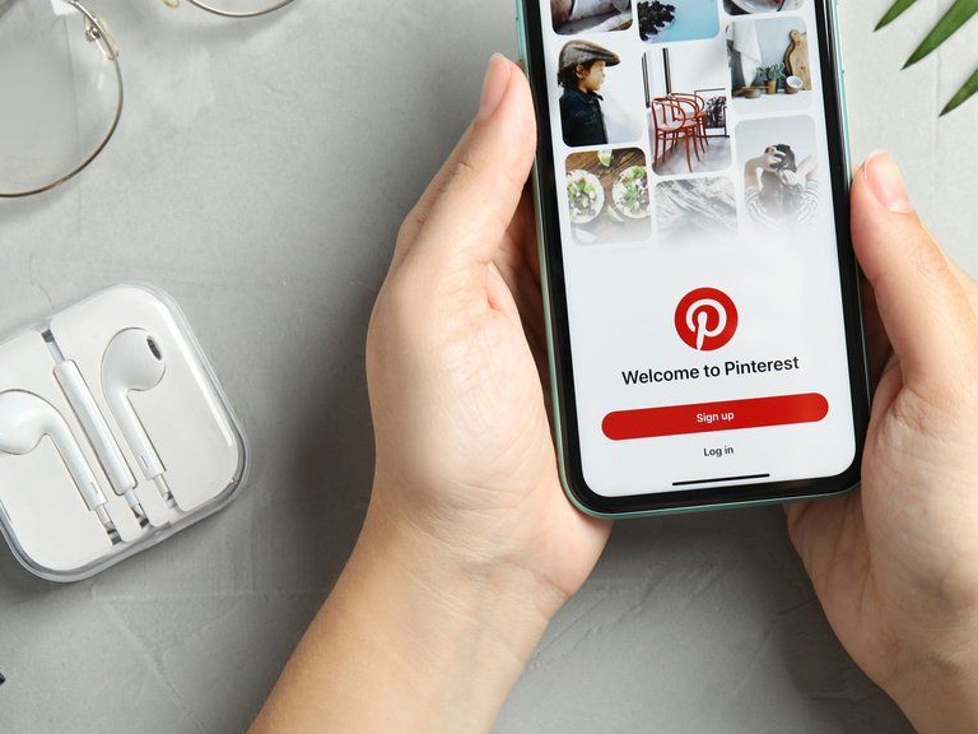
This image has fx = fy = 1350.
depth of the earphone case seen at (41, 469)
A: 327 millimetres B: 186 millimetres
A

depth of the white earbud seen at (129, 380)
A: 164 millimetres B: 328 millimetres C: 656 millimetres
B

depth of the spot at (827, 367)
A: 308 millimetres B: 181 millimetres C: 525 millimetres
A

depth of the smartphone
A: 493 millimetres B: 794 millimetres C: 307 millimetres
C

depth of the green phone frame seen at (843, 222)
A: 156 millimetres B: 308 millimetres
B

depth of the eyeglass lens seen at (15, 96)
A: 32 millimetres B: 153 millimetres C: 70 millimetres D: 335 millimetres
D

